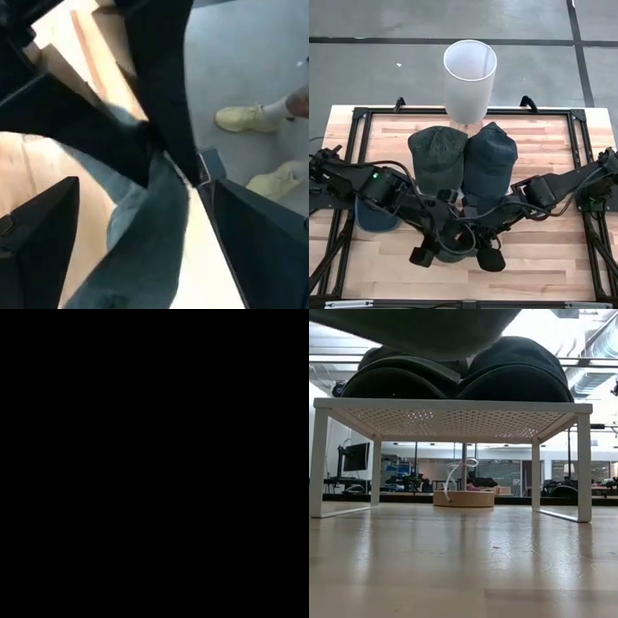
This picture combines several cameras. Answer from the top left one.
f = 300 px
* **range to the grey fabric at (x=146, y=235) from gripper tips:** 0.6 inches
